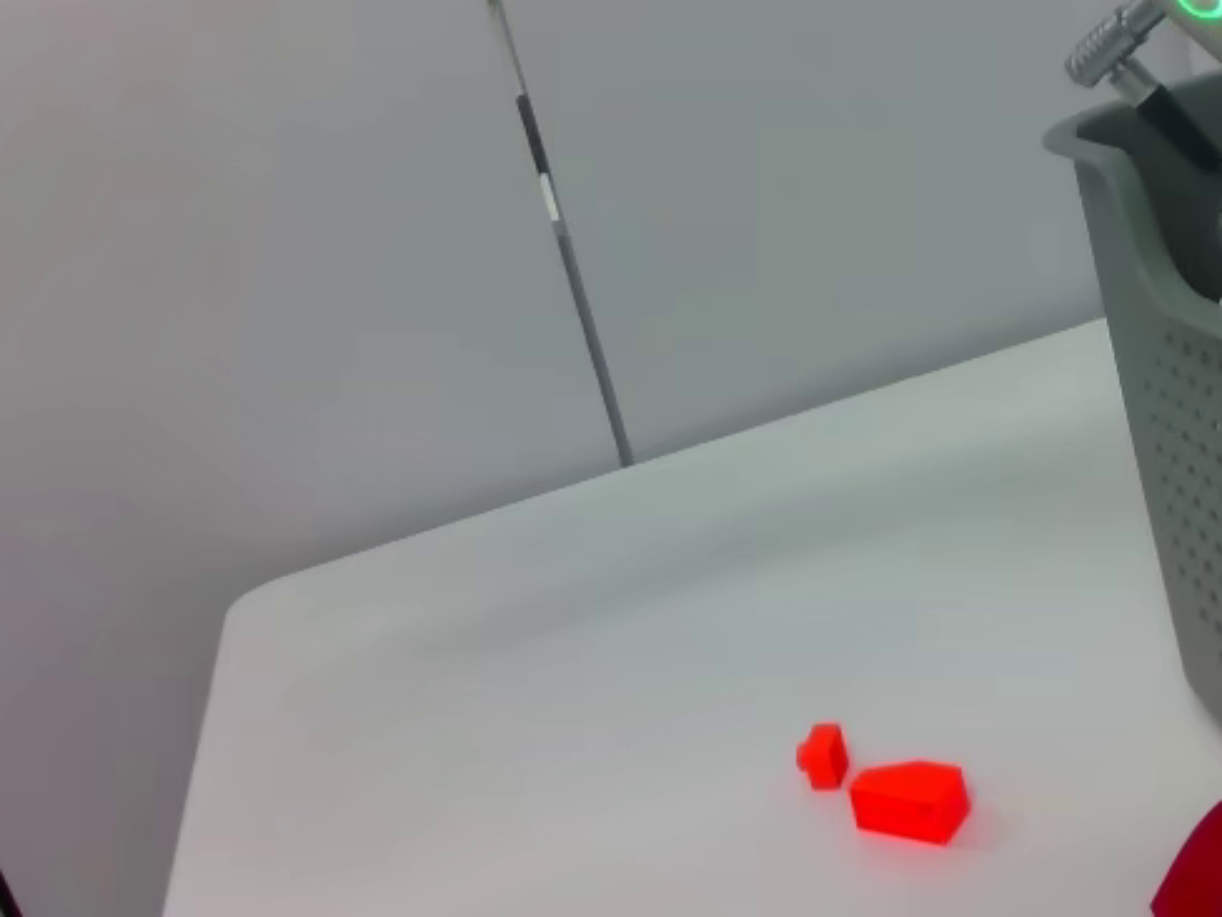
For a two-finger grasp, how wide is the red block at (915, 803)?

It measures about 2.3 centimeters.

